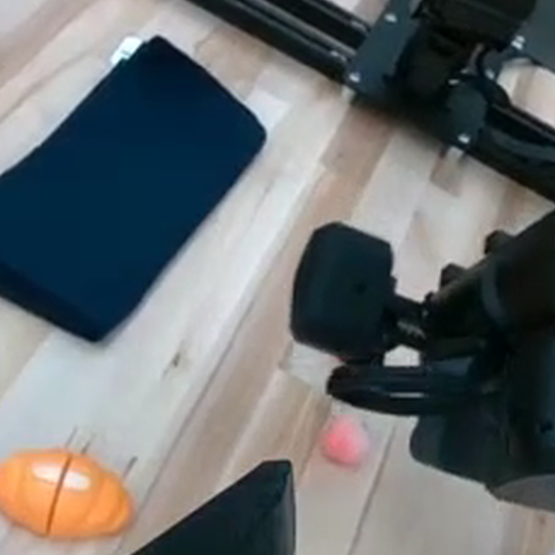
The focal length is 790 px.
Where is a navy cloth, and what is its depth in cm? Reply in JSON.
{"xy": [64, 238], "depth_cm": 49.6}
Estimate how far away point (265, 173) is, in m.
0.611
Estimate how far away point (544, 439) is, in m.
0.291
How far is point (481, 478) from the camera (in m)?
0.361
